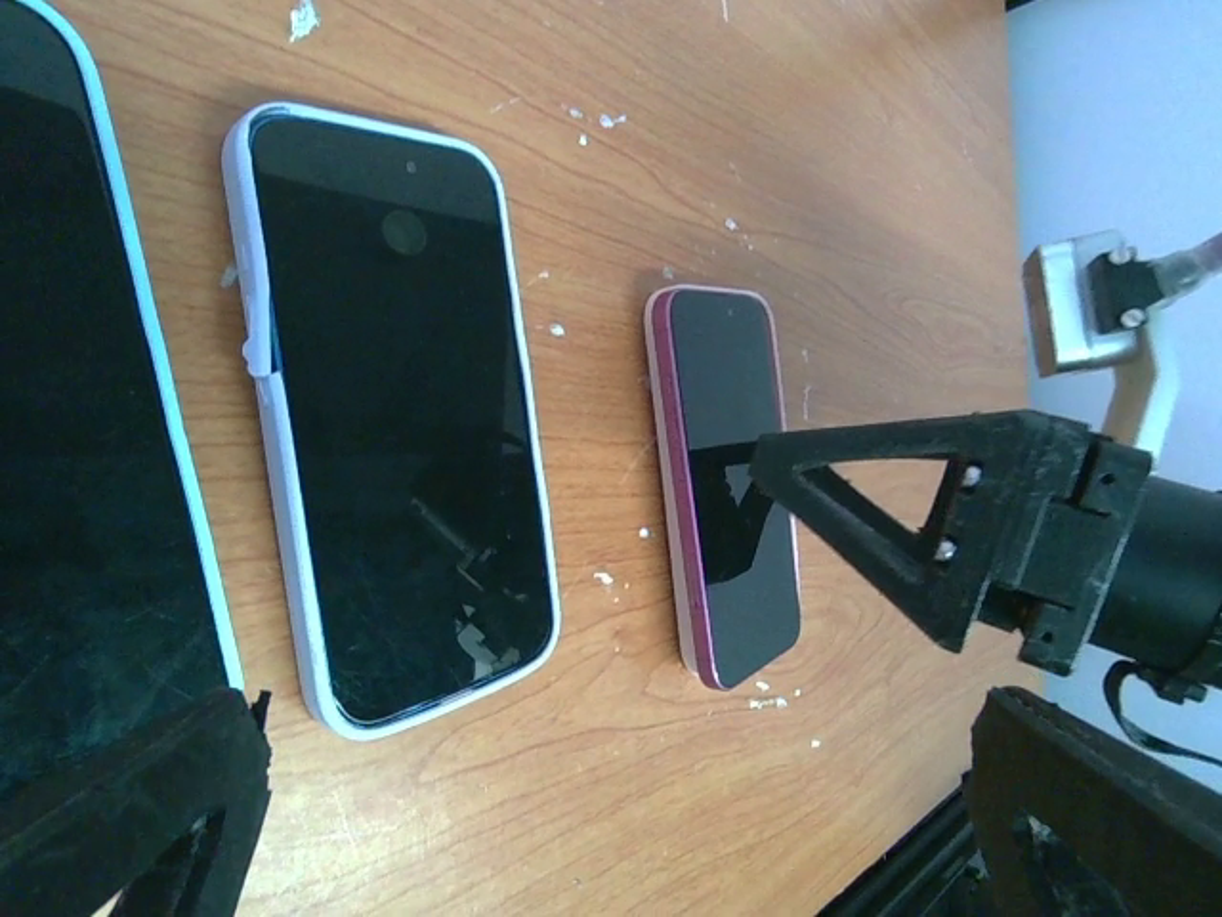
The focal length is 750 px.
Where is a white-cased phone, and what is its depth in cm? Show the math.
Location: (392, 421)
Edges: (353, 116), (436, 718)
Apparent span = √((436 − 353)² + (718 − 116)²) = 608 px
Actual span ≈ 15.2 cm
Distance = focal length × actual span ÷ apparent span = 750 × 15.2 ÷ 608 = 18.8 cm
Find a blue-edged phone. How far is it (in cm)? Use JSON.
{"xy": [77, 478], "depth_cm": 13.7}
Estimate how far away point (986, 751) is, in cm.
8.9
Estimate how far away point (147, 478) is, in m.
0.145
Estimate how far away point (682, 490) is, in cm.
26.9
